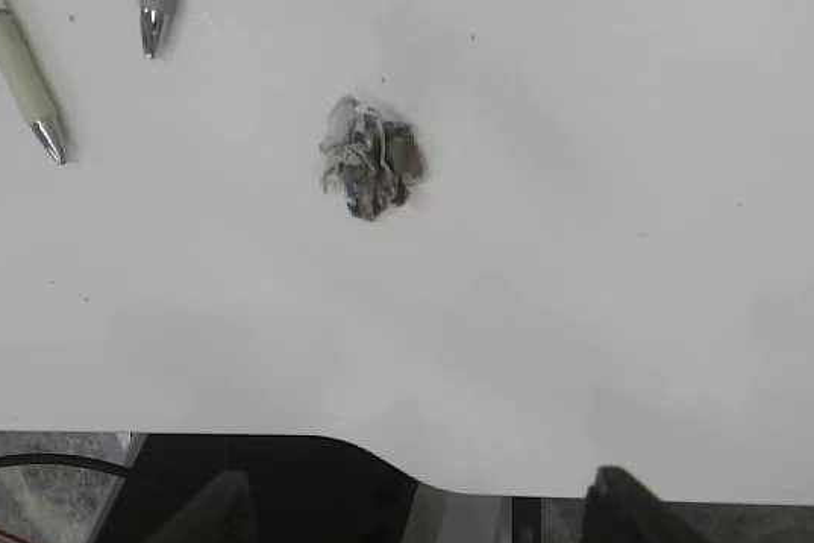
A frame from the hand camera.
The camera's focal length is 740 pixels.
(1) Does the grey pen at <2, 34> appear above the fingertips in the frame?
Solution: yes
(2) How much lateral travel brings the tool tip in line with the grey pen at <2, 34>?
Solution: left: 5.6 inches
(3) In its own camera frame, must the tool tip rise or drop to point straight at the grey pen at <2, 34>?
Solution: up
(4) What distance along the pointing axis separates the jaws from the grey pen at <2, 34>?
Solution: approx. 7.5 inches
